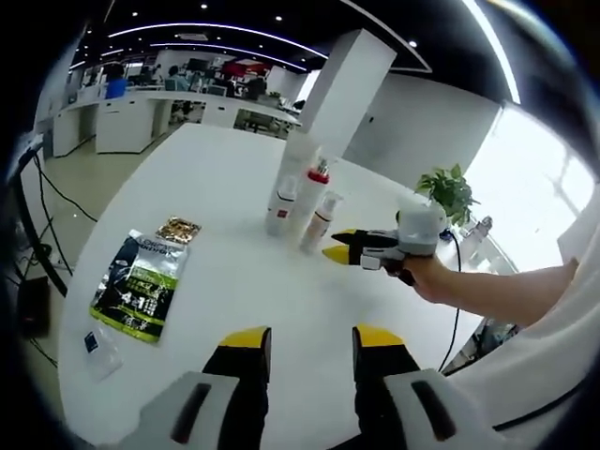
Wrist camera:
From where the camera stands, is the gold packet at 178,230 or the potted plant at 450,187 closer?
The gold packet.
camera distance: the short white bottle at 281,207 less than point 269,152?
Yep.
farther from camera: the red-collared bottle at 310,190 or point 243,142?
Point 243,142.
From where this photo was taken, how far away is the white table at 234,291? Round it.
~25 cm.
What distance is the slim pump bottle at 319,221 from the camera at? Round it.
~34 cm.
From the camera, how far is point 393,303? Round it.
~35 cm.
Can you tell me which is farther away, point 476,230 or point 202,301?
Point 476,230.
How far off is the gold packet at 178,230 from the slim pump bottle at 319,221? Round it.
~24 cm.
